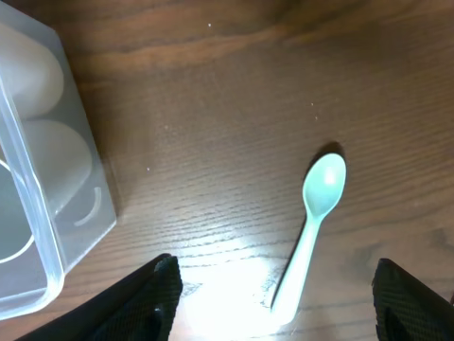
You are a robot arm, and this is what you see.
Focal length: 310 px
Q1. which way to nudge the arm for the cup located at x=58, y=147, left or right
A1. Left.

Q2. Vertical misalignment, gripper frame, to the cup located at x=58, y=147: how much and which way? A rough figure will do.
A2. Up 3 millimetres.

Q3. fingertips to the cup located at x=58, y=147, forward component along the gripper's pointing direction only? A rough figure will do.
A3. Approximately 110 millimetres.

